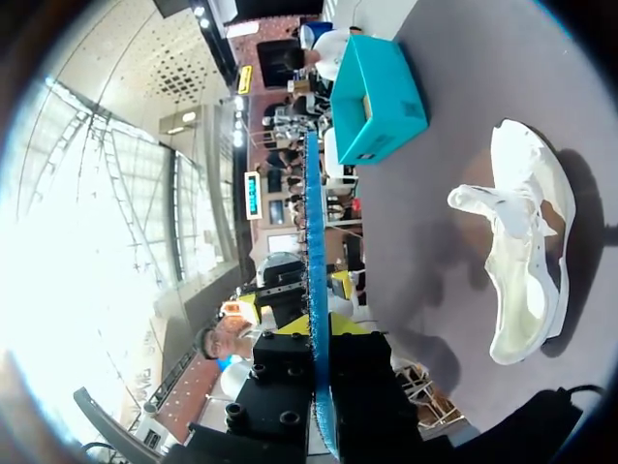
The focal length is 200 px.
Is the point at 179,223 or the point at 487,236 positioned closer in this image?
the point at 487,236

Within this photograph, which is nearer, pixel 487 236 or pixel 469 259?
pixel 487 236

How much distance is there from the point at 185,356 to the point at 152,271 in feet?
8.407

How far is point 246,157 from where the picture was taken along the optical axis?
671.1 cm

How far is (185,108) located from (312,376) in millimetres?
7829

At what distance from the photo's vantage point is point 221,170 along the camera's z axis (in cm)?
644.8

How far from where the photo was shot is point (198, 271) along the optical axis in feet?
20.222

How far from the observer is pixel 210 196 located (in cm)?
642.9

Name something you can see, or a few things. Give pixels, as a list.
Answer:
- insole (314, 252)
- shoe (522, 252)

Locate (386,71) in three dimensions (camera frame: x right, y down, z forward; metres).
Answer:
(0.173, -0.380, 0.341)

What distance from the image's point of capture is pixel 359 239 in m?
2.542

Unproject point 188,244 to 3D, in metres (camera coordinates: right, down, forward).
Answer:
(-4.094, 0.392, 6.043)

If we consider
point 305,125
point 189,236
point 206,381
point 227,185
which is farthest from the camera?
point 227,185

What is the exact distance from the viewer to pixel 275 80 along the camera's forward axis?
516.1cm

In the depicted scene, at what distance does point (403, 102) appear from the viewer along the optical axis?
1.135 feet

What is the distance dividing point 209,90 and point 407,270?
7.473 m

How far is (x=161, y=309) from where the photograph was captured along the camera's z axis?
14.055ft

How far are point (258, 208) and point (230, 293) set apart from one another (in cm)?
324.4
